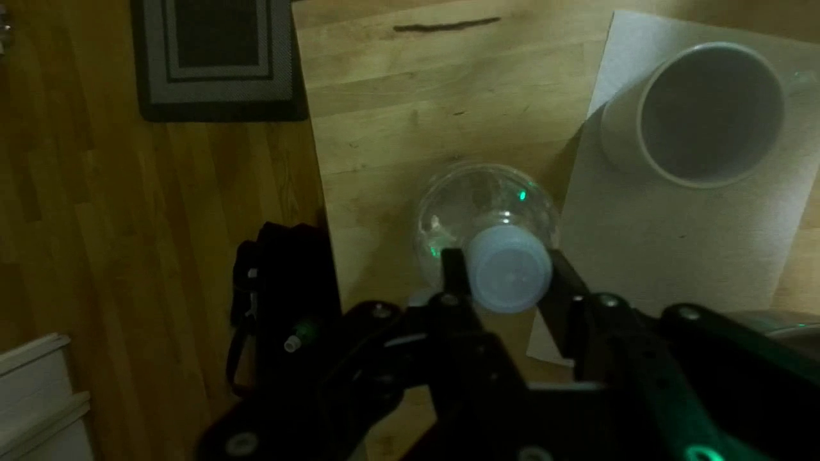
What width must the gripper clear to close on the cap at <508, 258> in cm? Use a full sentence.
The width of the cap at <508, 258> is 2.6 cm.
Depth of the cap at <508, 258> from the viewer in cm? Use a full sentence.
The cap at <508, 258> sits 14.6 cm from the camera.
